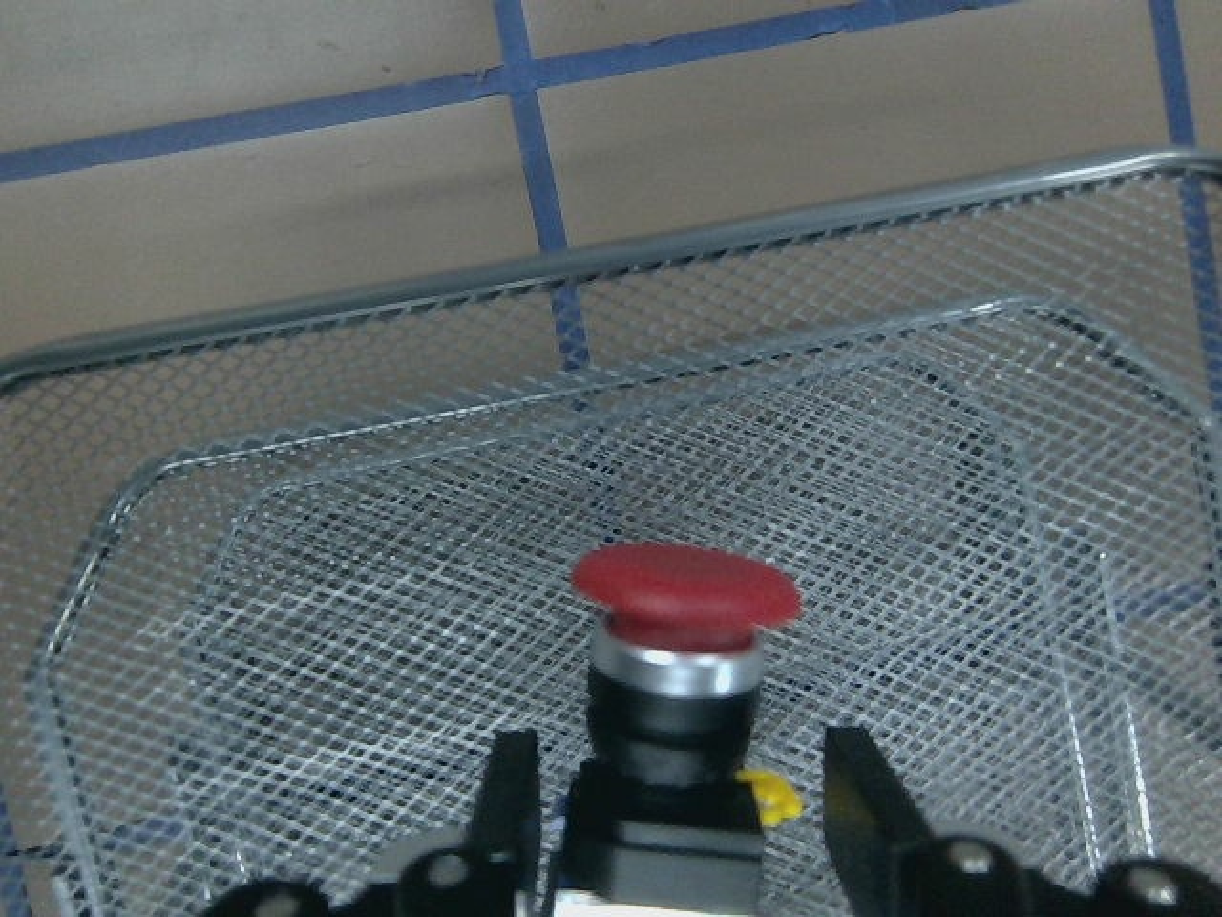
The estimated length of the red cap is 4.0 cm.
